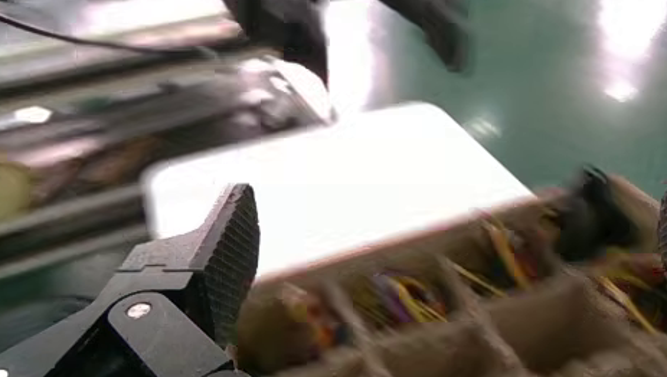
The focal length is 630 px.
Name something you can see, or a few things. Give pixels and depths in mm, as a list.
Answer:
- cardboard crate [479,363]: 485 mm

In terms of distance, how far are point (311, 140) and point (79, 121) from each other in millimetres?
1145

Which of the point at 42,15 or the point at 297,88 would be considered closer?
the point at 42,15

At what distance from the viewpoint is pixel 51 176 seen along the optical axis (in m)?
1.79

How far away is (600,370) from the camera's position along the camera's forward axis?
42.3 cm

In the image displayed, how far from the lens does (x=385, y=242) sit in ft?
1.79

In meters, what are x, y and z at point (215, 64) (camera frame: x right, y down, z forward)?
(-0.269, -0.291, 1.501)

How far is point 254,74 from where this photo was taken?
2.21 metres

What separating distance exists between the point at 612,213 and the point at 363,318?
25.4 cm

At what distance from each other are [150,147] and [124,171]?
135 mm

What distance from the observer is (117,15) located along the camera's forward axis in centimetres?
156.9

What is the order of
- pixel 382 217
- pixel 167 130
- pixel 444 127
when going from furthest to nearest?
pixel 167 130 > pixel 444 127 > pixel 382 217

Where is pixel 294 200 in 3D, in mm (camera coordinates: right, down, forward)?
(-60, 19, 1043)

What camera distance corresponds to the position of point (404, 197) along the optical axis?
1.02m

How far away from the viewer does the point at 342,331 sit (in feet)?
1.61

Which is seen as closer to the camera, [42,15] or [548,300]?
[548,300]

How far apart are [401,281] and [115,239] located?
4.044ft

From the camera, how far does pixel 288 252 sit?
0.93 m
